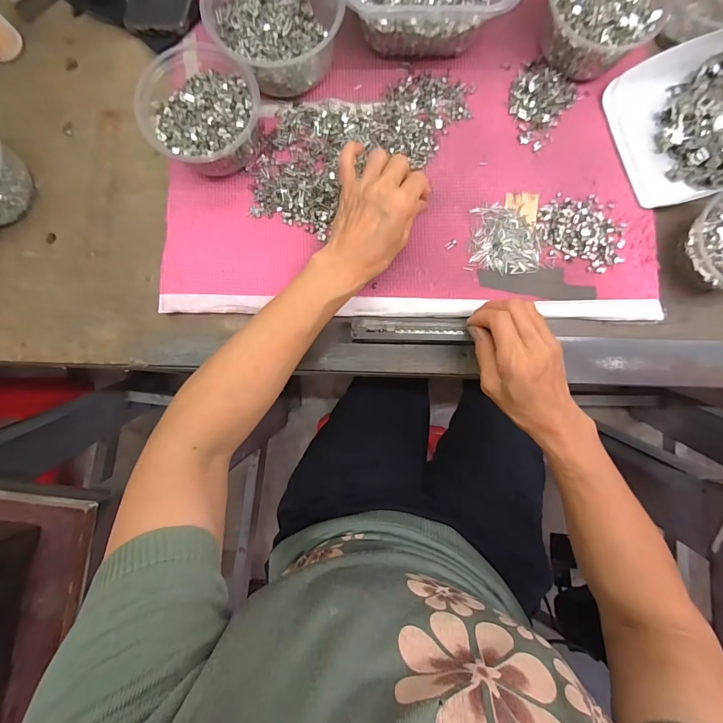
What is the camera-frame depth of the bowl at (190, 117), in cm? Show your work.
Edges: (200, 41), (201, 174)
Real size across the line of sight ≈ 13.6 cm
Size in the image = √((201 − 200)² + (174 − 41)²) = 133 px
Focal length ≈ 370 px
Depth = focal length × real size ÷ size in the image = 370 × 13.6 ÷ 133 = 37.8 cm
